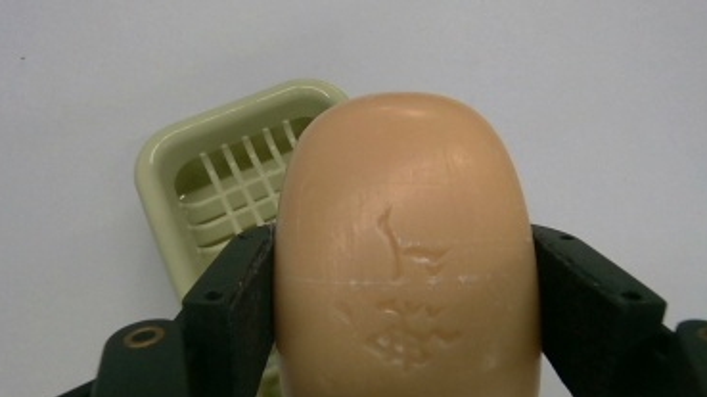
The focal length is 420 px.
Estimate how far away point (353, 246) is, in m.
0.076
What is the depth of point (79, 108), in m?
0.188
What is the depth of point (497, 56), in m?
0.215
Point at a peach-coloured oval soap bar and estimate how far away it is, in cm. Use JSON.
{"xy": [409, 321], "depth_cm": 7.4}
